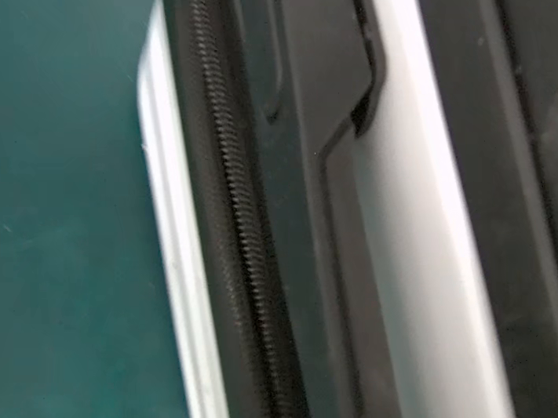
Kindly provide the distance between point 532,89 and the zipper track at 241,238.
6.1cm
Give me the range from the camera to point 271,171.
9.4cm
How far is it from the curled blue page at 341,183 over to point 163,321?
not found
